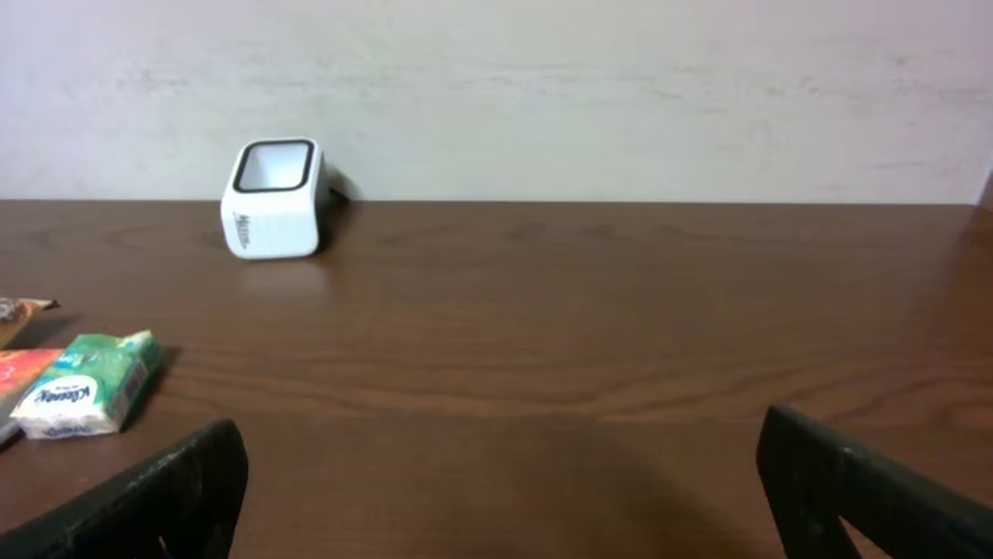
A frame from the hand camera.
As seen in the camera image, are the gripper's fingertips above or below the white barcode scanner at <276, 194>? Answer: Below.
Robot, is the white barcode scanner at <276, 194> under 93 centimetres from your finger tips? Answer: Yep.
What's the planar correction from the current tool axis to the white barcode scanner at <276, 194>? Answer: 20.4 centimetres to the left / 5.4 centimetres down.
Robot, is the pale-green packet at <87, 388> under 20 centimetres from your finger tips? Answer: Nope.
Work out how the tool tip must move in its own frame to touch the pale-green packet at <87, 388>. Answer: 24.3 centimetres to the left / 11.3 centimetres down / 17.0 centimetres forward.
